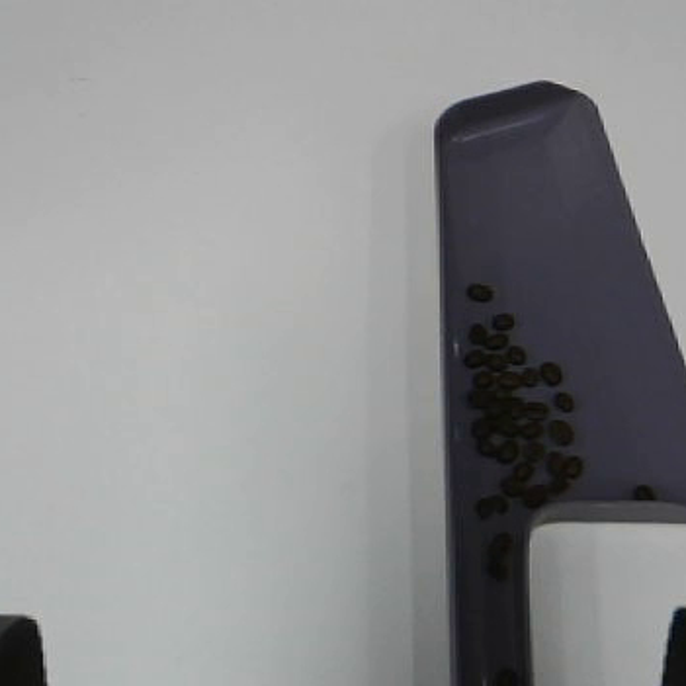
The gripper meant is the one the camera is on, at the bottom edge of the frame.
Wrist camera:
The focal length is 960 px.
Prompt: Along the gripper's pointing direction, would the beans @ x=524, y=413 lie beyond a 40 cm advance? Write 1 for yes and 0 for no.
Response: 0

Prompt: Along the gripper's pointing direction, would the dustpan @ x=561, y=255 lie beyond a 63 cm advance? Write 1 for yes and 0 for no.
Response: 0

Prompt: The dustpan @ x=561, y=255 is to the right of the end effector, true? Write 1 for yes and 0 for no.
Response: 1

Prompt: Should the end effector go left or right so it's aligned with the beans @ x=524, y=413?
Response: Right

